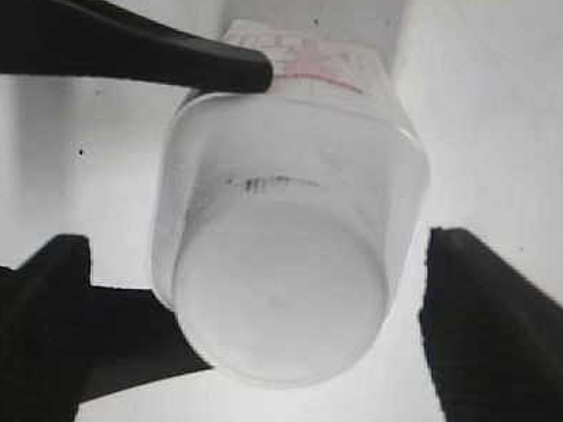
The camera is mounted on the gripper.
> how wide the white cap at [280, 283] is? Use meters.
Roughly 0.038 meters.
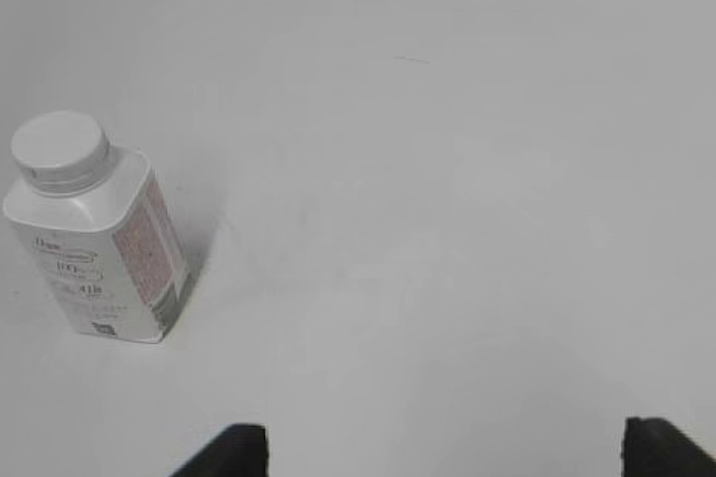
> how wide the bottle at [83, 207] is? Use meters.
Roughly 0.068 meters.
